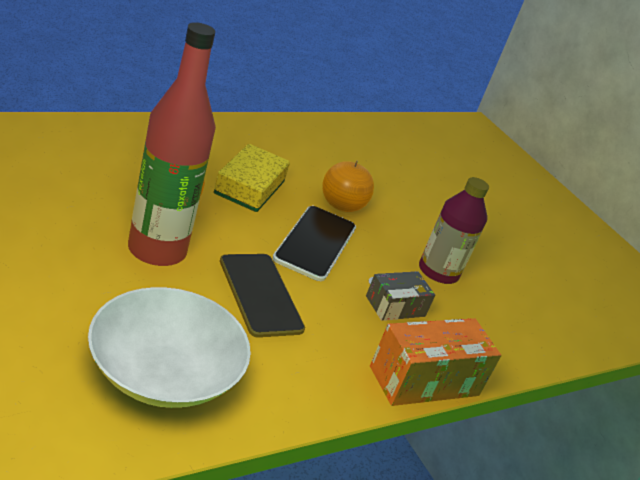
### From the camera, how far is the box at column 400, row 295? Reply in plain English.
Close to 104.3 centimeters.

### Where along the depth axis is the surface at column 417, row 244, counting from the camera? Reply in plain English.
122.5 centimeters.

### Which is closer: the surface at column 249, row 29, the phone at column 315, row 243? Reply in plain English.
It looks like the phone at column 315, row 243 is nearer.

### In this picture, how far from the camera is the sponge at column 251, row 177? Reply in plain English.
The depth is 117.6 centimeters.

